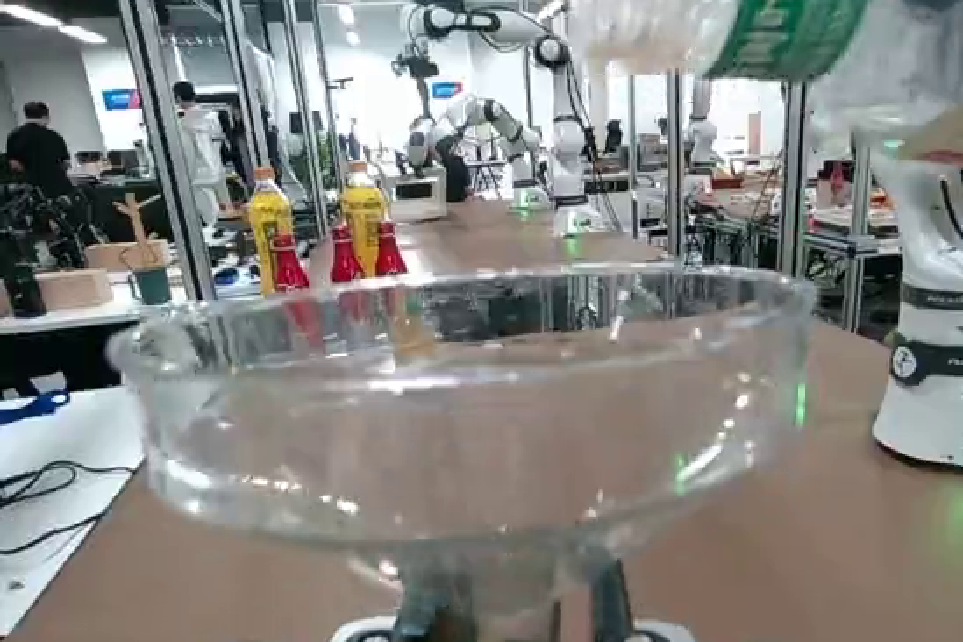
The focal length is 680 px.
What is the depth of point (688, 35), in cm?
22.9
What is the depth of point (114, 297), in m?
2.04
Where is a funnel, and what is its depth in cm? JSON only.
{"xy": [485, 434], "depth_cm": 9.1}
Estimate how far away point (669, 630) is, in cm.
12.2
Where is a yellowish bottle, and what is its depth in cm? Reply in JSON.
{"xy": [271, 211], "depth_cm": 103.4}
